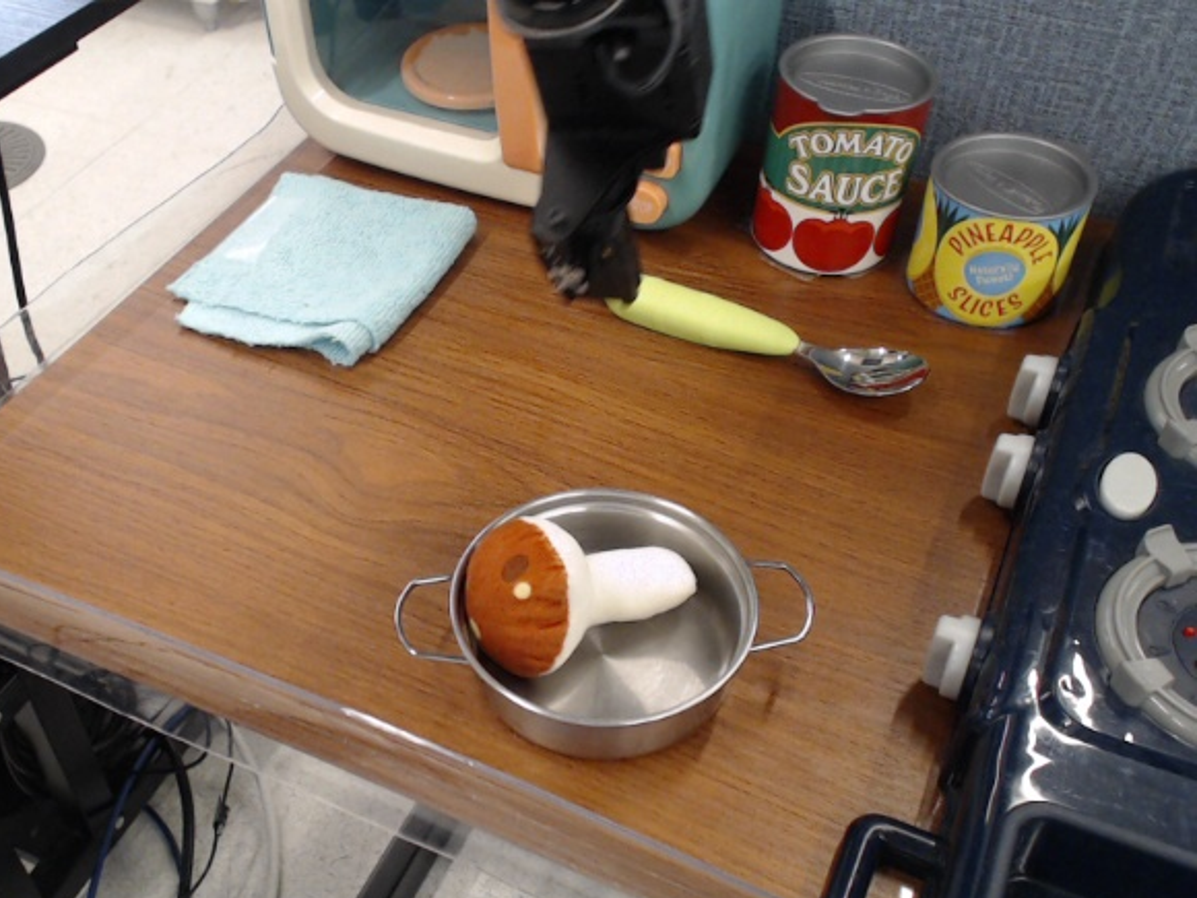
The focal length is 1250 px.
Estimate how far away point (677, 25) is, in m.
0.328
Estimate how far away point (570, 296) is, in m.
0.415
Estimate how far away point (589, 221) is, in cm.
37.2
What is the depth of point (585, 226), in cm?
37.0
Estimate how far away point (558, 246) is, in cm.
37.0
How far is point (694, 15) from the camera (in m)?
0.339
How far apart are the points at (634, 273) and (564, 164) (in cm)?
4.7
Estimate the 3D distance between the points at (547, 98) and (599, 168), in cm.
2.5
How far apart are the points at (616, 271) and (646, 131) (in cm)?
4.4
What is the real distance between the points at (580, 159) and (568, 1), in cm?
4.9
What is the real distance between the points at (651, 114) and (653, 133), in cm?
0.8
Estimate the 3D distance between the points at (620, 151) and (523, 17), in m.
0.050
